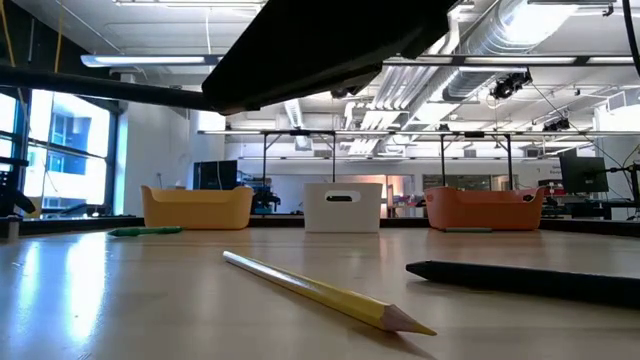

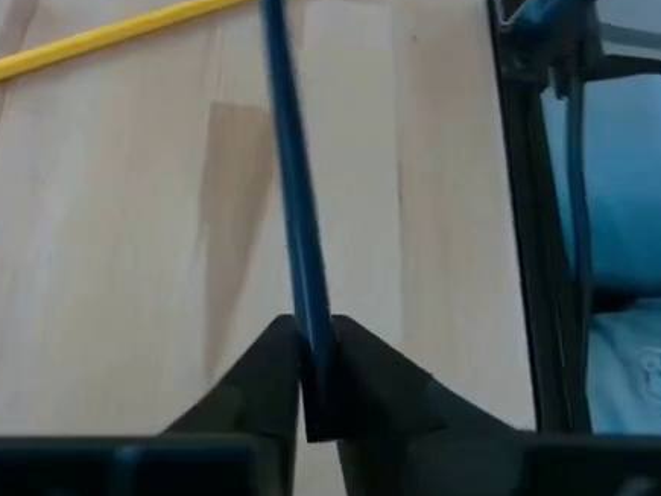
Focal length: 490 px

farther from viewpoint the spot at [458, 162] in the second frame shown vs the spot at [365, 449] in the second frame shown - the spot at [458, 162] in the second frame shown
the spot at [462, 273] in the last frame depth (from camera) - 21cm
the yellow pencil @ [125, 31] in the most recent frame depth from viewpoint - 22cm
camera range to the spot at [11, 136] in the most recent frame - 19cm
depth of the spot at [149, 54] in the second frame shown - 22cm
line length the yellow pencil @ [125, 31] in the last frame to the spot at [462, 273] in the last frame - 18cm
